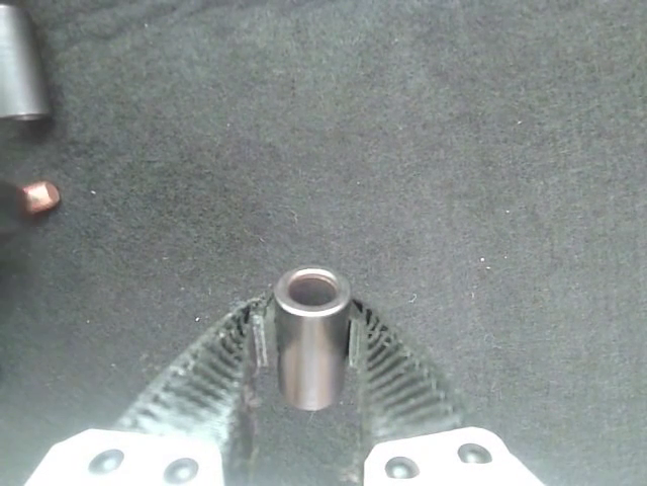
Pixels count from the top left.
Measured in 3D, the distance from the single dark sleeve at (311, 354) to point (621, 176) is 0.129 m.
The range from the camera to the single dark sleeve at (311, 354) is 0.118 m.
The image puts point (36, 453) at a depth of 0.195 m.
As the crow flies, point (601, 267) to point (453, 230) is 0.056 m.
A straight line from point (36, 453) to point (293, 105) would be 0.180 m long.
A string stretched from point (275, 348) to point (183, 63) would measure 0.104 m.
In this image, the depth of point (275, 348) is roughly 0.122 m.
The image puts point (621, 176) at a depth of 0.164 m.
